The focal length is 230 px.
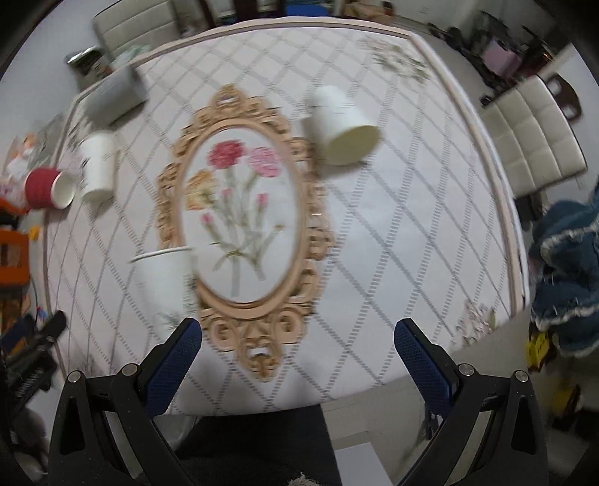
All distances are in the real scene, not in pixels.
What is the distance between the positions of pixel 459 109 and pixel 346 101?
290mm

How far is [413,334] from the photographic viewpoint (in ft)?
0.30

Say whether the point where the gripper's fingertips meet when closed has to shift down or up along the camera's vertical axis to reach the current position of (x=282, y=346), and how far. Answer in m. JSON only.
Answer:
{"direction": "down", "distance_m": 0.068}

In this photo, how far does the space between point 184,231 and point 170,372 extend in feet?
0.70

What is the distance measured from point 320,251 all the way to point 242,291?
3.87 inches

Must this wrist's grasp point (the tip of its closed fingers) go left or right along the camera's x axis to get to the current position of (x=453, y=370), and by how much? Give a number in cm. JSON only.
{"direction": "right", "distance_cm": 5.7}

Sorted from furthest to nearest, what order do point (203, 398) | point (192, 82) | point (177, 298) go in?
point (192, 82)
point (203, 398)
point (177, 298)

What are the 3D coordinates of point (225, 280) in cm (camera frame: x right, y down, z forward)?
(-8.2, 3.0, 25.2)

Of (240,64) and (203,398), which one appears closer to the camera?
(203,398)

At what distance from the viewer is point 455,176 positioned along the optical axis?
0.28m

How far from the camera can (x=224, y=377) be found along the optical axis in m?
0.24

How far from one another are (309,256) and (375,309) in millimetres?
101

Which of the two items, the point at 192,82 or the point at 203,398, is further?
the point at 192,82

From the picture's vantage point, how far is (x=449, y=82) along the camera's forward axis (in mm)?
305

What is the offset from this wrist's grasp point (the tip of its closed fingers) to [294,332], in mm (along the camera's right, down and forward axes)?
(-5, 52, 121)

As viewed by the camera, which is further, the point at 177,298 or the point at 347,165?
the point at 347,165

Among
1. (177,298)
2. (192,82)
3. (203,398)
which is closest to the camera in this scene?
(177,298)

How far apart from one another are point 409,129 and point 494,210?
20.0cm

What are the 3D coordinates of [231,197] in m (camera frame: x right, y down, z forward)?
(-0.079, -0.067, 0.262)

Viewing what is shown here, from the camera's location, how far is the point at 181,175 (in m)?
0.26

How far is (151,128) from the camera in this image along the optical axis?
0.27 metres

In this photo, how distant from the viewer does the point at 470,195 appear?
0.28 metres

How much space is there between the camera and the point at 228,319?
24.8cm

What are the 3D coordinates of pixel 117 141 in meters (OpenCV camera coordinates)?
(-0.300, -0.187, 0.263)

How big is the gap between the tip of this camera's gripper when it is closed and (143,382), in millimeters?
90

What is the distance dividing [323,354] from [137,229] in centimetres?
28.3

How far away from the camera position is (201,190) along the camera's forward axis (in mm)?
261
